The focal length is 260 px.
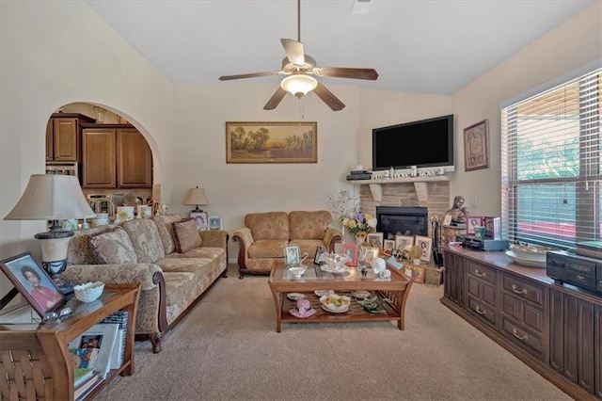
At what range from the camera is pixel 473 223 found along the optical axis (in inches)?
116

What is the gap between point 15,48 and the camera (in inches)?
81.4

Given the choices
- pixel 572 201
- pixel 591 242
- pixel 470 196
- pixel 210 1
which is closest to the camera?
pixel 591 242

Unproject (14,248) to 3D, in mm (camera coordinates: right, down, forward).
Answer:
(-2289, 387, 2094)

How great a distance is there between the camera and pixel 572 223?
226 centimetres

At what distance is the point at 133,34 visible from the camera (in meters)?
3.37

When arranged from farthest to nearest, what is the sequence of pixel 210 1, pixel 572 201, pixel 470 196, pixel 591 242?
pixel 470 196 → pixel 210 1 → pixel 572 201 → pixel 591 242

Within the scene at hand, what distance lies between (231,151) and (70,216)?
130 inches

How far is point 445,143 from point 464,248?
1.78m

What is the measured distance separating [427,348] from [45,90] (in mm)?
3976

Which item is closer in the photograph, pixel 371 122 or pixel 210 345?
pixel 210 345

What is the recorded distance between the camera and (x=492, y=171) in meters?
3.17

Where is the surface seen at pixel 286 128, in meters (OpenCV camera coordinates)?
(-0.27, -1.35, 4.91)

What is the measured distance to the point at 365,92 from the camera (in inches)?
193

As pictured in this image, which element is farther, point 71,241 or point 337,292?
point 337,292

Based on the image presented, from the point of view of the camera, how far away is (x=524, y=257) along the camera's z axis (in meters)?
2.21

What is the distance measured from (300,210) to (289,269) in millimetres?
2249

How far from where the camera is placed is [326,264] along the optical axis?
2.78 metres

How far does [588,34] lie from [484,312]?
245 cm

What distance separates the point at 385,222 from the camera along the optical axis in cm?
475

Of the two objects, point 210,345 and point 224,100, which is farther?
point 224,100

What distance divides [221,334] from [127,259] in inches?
45.0

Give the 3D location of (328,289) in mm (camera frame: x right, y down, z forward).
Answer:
(253, 810, 2387)
